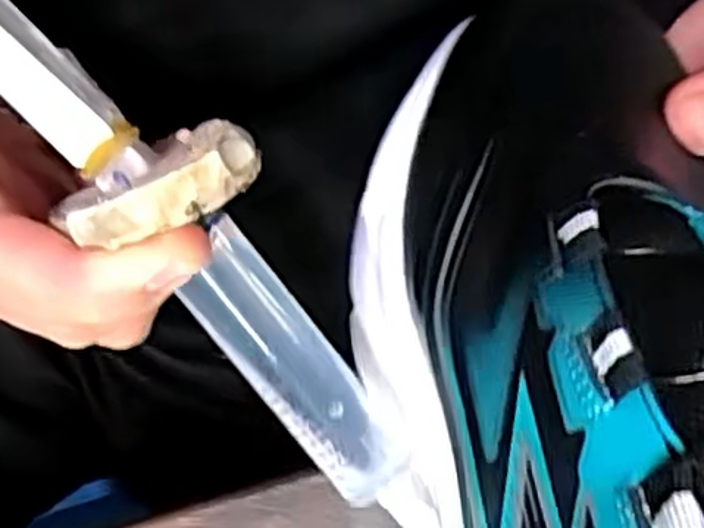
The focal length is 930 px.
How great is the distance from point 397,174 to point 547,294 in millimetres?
69

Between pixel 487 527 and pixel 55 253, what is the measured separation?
9.2 cm

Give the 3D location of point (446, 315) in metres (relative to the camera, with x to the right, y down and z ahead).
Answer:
(0.020, 0.011, 0.203)

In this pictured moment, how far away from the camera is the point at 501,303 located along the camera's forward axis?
7.35 inches

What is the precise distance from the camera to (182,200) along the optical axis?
0.478 feet

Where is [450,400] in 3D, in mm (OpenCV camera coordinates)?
(20, 29, 197)

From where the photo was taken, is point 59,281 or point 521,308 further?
point 521,308

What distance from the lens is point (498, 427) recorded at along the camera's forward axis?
0.178 meters

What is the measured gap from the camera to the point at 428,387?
220mm

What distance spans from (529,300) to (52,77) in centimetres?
9.7

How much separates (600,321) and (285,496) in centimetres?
12.3

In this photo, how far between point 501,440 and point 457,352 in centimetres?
2.5

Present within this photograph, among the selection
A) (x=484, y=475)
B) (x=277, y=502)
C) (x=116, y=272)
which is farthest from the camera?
(x=277, y=502)

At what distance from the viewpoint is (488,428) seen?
179mm

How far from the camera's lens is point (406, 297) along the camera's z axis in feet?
0.738

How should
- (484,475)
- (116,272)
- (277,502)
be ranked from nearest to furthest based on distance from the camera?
(116,272), (484,475), (277,502)

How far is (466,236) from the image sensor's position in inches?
8.05

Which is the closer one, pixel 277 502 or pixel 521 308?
pixel 521 308

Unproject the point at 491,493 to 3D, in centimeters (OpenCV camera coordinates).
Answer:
(2.5, 4.3, 17.5)

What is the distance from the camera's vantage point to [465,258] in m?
0.203

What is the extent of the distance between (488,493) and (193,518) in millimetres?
114

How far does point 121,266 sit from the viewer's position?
15.0cm
